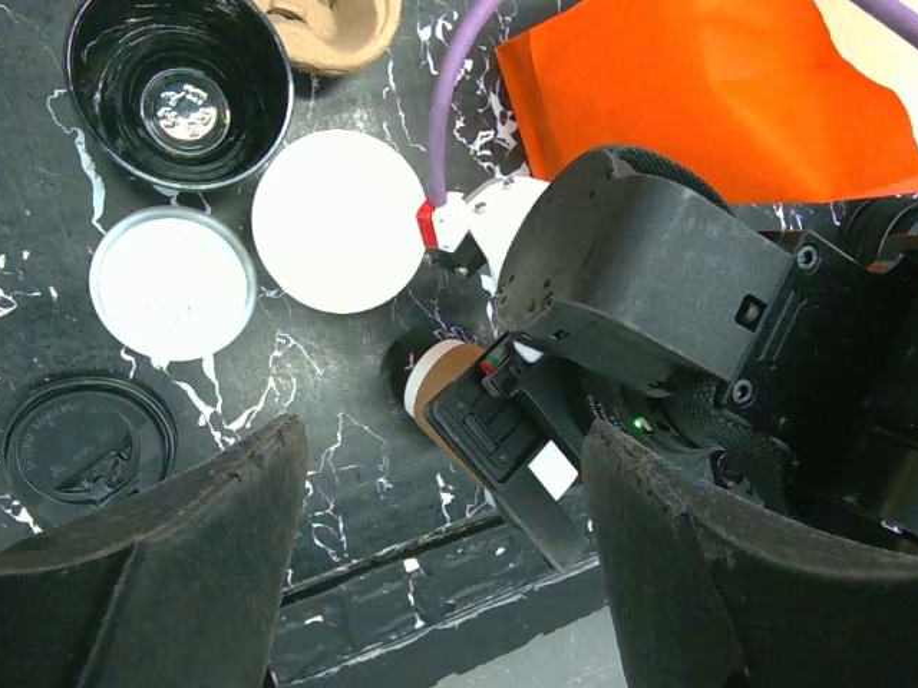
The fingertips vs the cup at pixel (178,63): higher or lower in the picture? Lower.
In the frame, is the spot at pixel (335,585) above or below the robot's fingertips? Below.
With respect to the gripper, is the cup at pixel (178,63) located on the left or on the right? Left.
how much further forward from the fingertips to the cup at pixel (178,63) Approx. 244 millimetres.
